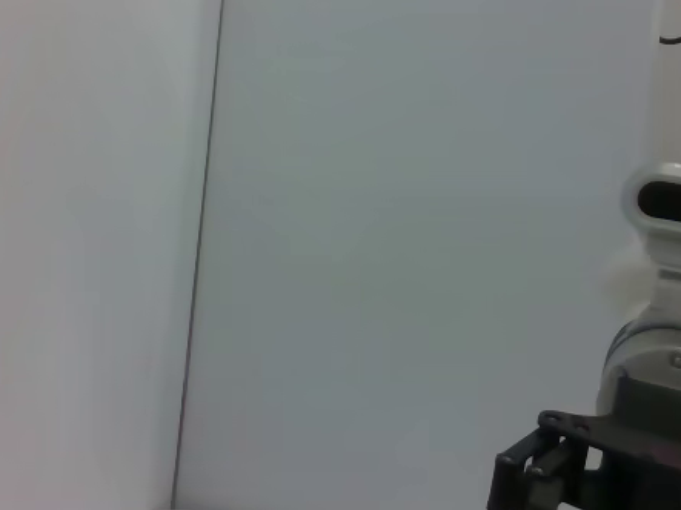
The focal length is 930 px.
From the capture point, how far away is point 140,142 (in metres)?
0.75

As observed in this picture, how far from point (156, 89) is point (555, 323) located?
0.39 metres

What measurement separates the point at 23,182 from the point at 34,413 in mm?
158

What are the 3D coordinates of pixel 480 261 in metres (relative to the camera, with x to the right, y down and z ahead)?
(0.122, 0.006, 0.818)

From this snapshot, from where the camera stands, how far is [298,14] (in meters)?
0.87

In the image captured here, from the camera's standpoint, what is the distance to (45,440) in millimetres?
651

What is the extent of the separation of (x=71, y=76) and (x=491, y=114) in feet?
1.19

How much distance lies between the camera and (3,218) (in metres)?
0.59

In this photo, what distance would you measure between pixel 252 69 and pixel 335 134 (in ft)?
0.34

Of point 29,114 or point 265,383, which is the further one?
point 265,383

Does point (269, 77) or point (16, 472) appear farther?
point (269, 77)

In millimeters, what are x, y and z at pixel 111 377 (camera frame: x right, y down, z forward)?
(-179, 95, 731)

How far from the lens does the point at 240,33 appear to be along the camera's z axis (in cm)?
87.8

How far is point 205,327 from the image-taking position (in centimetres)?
85.9

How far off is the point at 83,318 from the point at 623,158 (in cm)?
46.2

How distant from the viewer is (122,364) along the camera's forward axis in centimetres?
74.6

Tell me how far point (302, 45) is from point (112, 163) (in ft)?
0.79

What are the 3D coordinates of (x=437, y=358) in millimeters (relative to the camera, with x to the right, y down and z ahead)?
(84, 90, 820)

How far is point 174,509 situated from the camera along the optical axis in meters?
0.85

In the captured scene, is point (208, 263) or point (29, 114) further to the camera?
point (208, 263)

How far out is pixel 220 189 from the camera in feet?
2.85
